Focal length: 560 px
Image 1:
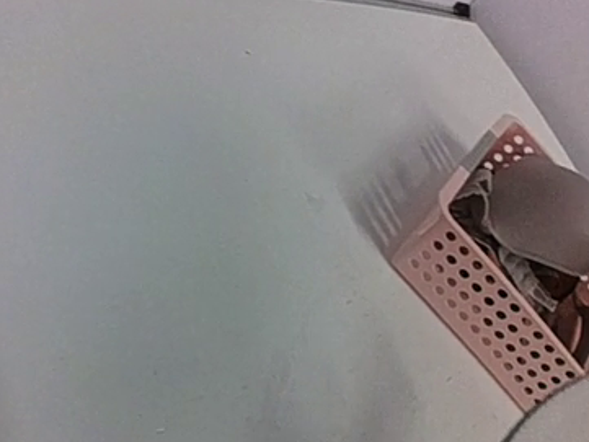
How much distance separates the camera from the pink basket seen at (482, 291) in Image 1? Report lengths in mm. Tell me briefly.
That's 406 mm.

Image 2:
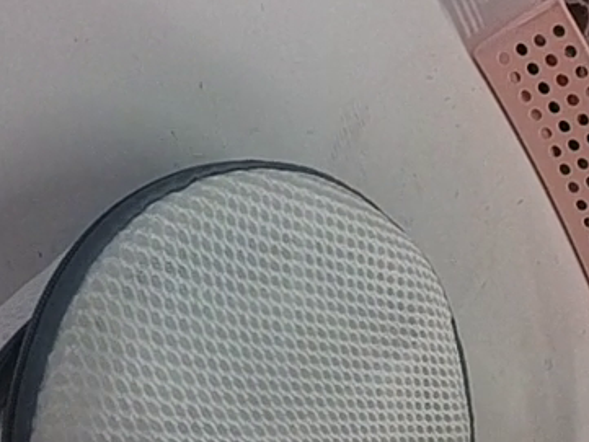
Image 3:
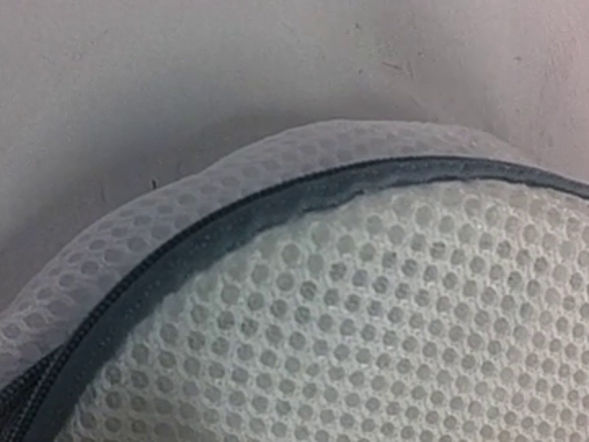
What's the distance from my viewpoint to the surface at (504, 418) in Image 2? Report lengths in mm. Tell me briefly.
Depth: 303 mm.

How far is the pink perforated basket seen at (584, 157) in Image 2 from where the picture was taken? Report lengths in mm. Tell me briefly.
346 mm or so.

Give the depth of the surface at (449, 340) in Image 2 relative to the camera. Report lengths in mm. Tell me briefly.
I'd estimate 183 mm.

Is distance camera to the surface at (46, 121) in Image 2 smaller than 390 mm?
Yes

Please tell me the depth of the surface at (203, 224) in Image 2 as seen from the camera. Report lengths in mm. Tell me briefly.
146 mm or so.

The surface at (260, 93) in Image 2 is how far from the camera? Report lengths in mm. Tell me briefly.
Approximately 255 mm.

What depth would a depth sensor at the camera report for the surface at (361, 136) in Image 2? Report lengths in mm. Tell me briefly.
286 mm from the camera.

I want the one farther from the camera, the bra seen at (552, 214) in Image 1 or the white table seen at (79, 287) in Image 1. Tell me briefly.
The bra is farther.

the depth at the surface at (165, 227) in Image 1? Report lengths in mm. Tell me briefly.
It's about 378 mm away.

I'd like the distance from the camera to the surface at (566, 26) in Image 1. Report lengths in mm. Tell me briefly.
I'd estimate 738 mm.

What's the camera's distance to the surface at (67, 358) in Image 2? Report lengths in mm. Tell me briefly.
I'd estimate 116 mm.

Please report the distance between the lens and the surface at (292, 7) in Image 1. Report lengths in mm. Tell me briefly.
Looks like 599 mm.

